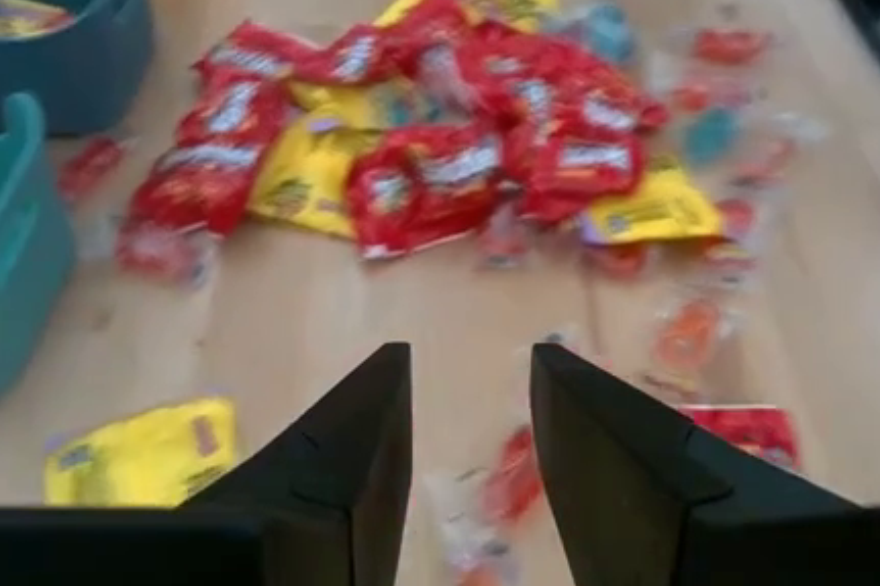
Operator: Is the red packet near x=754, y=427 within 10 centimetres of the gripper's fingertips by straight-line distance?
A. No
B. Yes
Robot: A.
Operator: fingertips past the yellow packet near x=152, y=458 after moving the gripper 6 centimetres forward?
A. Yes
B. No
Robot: B.
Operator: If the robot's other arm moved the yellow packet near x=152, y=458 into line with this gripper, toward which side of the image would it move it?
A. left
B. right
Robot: B.
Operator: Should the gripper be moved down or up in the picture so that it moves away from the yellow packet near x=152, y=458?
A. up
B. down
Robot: A.
